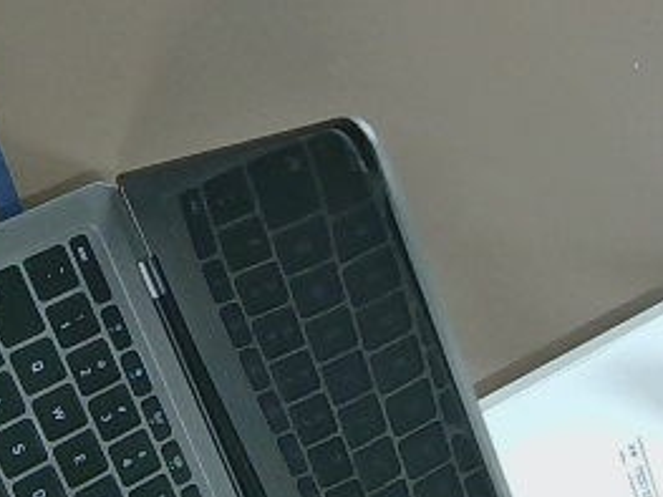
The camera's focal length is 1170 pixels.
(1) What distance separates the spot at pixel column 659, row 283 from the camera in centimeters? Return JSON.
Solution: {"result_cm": 57.0}
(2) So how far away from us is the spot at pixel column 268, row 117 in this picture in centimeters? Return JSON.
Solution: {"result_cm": 47.5}
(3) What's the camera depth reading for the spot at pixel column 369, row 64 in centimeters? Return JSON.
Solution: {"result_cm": 49.7}
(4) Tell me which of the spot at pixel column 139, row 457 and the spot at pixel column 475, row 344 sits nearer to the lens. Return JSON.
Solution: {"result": "spot at pixel column 139, row 457"}
